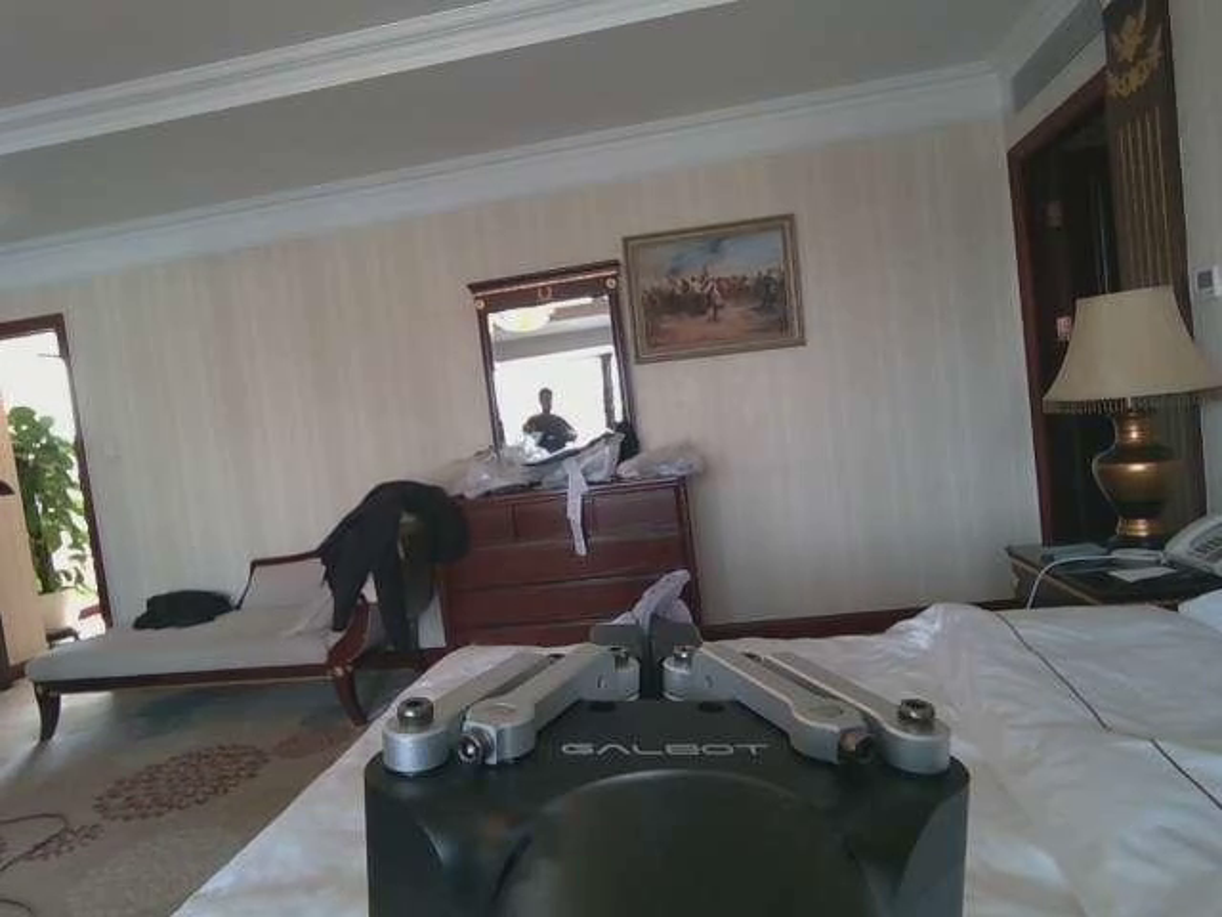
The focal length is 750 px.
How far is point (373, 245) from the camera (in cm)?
383.9
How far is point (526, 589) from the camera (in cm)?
333.2
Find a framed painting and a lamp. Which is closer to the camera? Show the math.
Framed painting: pixel (711, 287), depth ≈ 358.3 cm
Lamp: pixel (1135, 362), depth ≈ 201.0 cm
Comparison: 201.0 < 358.3
Closer: lamp
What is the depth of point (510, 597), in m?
3.346
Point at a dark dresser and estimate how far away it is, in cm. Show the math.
Pixel: (524, 587)
Edge pixels: (442, 578), (694, 552)
Apparent size = √((694 - 442)² + (578 - 552)²) = 253 px
Actual size ≈ 114.5 cm
Distance = focal length · actual size / apparent size = 750 · 114.5 / 253 = 339.4 cm
